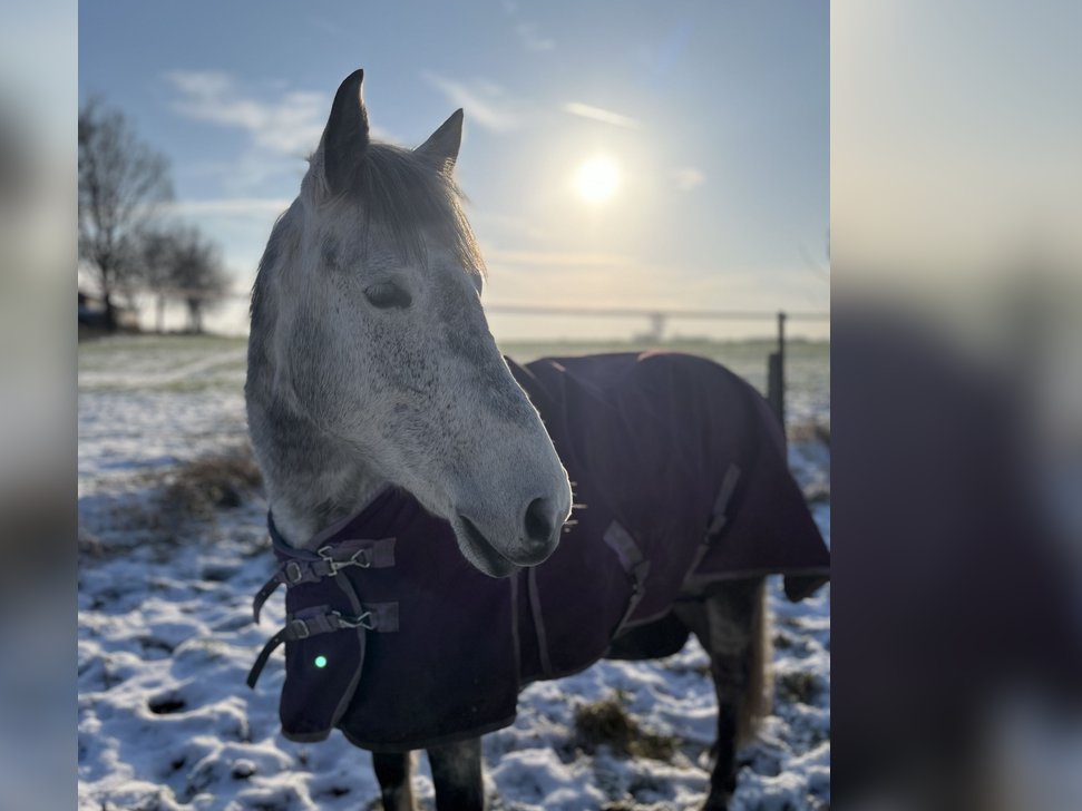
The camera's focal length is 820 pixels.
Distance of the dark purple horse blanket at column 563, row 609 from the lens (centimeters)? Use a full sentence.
The dark purple horse blanket at column 563, row 609 sits 162.6 centimeters from the camera.
